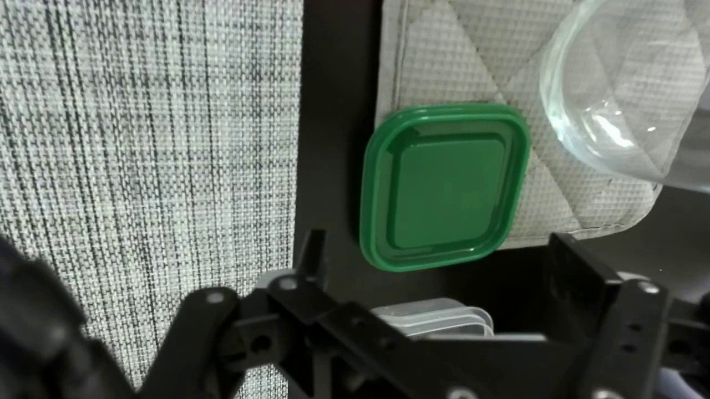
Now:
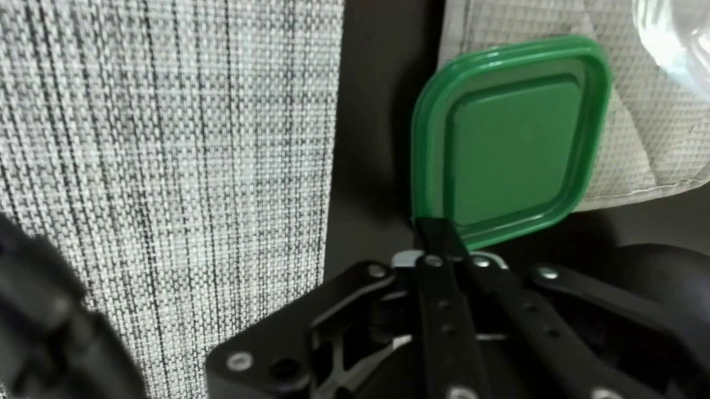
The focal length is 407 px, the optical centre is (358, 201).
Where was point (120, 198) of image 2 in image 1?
[128, 239]
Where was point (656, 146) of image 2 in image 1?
[576, 196]
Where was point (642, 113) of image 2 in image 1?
[559, 169]
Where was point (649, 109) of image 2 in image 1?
[565, 166]
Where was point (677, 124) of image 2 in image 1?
[593, 179]
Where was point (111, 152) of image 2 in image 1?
[122, 207]
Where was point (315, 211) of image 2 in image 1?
[282, 248]
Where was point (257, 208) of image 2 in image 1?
[235, 246]
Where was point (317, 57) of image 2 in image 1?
[279, 135]
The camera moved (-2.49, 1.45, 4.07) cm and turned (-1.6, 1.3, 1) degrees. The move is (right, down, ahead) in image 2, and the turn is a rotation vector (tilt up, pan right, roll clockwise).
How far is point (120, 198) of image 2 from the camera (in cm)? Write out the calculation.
In image 1: (128, 239)
Lens distortion: small
With the camera's turn undone = (128, 239) rotated by (1.6, -1.3, -1) degrees = (117, 232)
Parallax in y = 232 - 198 = 34 px
Pixels from centre = 232 - 201 = 31 px
Depth = (focal length * move down - pixels from centre * move ahead) / parallax = (407 * 1.45 - 31 * 4.07) / 34 = (590.15 - 126.17) / 34 = 463.98 / 34 = 13.6 cm
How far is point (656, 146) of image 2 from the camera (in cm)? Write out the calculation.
In image 1: (576, 196)
Lens distortion: small
With the camera's turn undone = (576, 196) rotated by (1.6, -1.3, -1) degrees = (564, 181)
Parallax in x = 564 - 656 = -92 px
Pixels from centre = 564 - 358 = 206 px
Depth = (focal length * move right - pixels from centre * move ahead) / parallax = (407 * (-2.49) - 206 * 4.07) / (-92) = (-1013.43 - 838.42) / (-92) = -1851.85 / (-92) = 20.1 cm
